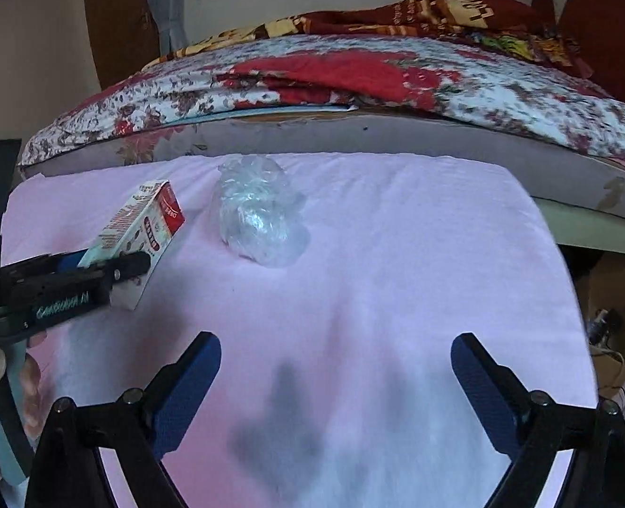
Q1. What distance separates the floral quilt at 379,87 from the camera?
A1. 316 mm

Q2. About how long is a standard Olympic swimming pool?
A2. An Olympic swimming pool is 50 metres long.

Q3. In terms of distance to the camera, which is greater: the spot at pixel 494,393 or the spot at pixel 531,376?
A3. the spot at pixel 531,376

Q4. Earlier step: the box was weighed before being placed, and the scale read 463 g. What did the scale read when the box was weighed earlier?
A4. 463 g

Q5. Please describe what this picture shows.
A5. An open gripper faces a surface covered with a pink cloth, where a crumpled clear plastic bundle sits near a red and white box by another black device, with a bed covered in floral bedding behind.

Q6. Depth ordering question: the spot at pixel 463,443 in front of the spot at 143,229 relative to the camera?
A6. yep

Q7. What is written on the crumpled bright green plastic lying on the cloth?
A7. The crumpled plastic is clear rather than bright green, and no writing can be made out on it.

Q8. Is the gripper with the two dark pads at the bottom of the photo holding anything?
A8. No, its jaws are open and there is nothing between them.

